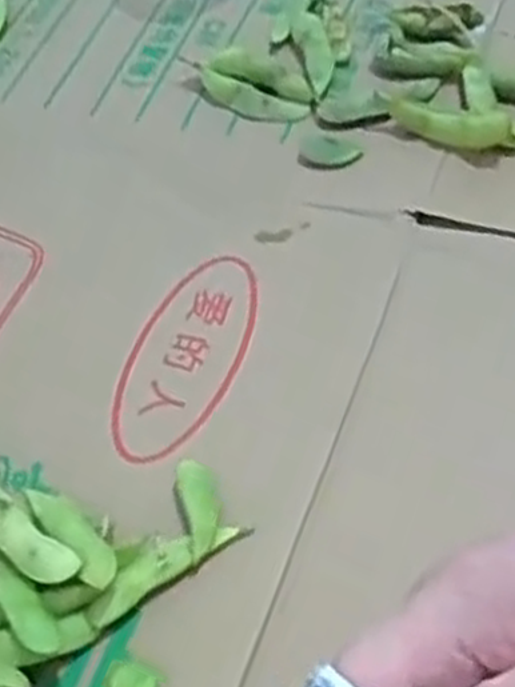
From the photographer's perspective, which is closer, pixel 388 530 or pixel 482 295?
pixel 388 530

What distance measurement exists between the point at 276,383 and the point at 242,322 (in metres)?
0.033

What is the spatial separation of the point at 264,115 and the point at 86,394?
152 mm

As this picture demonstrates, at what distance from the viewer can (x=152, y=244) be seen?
1.361ft

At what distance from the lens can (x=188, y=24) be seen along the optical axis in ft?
1.605

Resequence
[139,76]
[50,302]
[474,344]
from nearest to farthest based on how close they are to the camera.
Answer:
1. [474,344]
2. [50,302]
3. [139,76]

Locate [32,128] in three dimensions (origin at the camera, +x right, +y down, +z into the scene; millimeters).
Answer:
(-101, -96, 466)

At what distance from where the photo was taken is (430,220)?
0.405 meters

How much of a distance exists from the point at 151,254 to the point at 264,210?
49mm

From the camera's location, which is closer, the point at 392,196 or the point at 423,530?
the point at 423,530

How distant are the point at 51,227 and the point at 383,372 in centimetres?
15.7

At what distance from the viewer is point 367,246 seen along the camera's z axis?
400 millimetres

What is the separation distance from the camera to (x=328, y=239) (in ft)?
1.325

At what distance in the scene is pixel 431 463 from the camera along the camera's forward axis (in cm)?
33.9

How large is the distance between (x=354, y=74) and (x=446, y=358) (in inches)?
6.23

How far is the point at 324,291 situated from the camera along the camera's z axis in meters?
0.388

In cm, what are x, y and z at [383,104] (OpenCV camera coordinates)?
(5.2, -9.8, 42.5)

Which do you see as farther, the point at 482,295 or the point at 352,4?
the point at 352,4

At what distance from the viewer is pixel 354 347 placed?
0.369 meters

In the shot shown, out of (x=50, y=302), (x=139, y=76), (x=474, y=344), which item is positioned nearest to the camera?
(x=474, y=344)

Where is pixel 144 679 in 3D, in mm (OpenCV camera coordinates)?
(-33, 99, 293)

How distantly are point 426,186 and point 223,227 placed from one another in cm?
8.4

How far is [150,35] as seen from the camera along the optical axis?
1.609 feet
